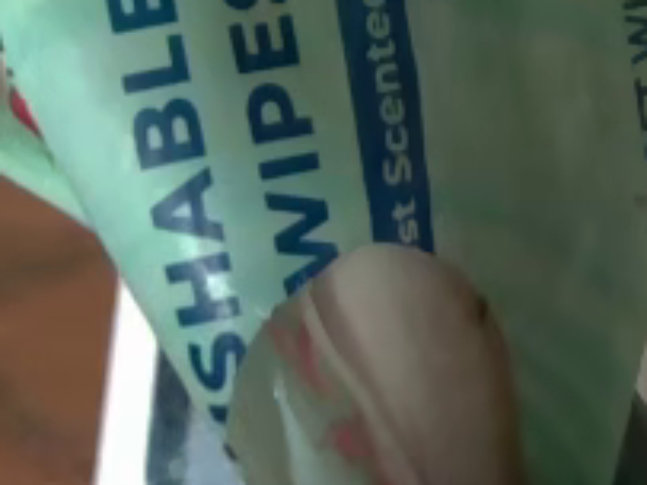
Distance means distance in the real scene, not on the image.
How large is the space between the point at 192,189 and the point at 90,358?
0.19 metres

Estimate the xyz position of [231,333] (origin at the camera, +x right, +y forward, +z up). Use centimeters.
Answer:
(-0.5, 6.4, -0.5)

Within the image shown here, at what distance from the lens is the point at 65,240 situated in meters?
0.26

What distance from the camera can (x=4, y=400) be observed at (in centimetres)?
24.4

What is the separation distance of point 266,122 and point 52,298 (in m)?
0.20

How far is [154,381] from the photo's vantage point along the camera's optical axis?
17.1 centimetres

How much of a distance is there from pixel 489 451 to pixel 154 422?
11.5cm

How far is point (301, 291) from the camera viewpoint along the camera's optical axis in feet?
0.21

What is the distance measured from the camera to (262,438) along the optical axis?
64mm

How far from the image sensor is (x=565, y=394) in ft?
0.22

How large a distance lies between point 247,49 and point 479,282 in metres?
0.02

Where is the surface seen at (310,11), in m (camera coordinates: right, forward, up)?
(-0.001, 0.063, 0.014)

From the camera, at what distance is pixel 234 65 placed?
6.3cm

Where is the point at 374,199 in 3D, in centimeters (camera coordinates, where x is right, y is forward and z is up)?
(0.3, 6.4, 0.3)

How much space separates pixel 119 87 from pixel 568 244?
1.18 inches

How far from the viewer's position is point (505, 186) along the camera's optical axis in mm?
66

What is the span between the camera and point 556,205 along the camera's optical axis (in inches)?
2.62
